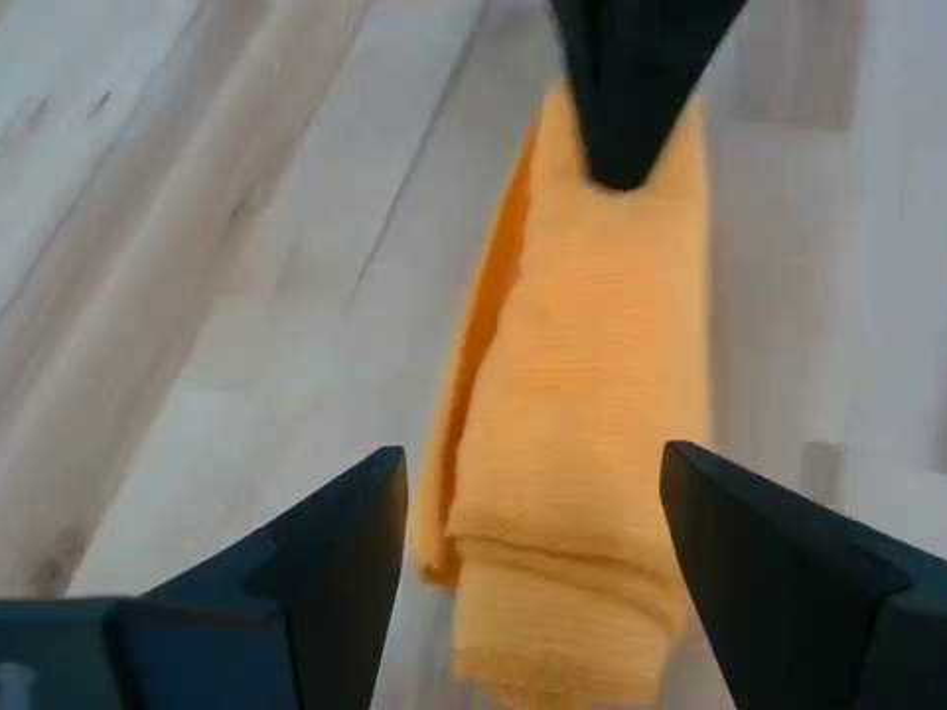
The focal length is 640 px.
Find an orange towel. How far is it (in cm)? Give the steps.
Pixel: (577, 371)
Edge pixels: (446, 385), (708, 418)
Span in the image = √((708 − 446)² + (418 − 385)²) = 264 px
Real span ≈ 6.5 cm
Depth = focal length × real span ÷ span in the image = 640 × 6.5 ÷ 264 = 15.8 cm
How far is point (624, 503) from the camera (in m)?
0.137
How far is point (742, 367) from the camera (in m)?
0.174
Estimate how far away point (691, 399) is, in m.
0.152
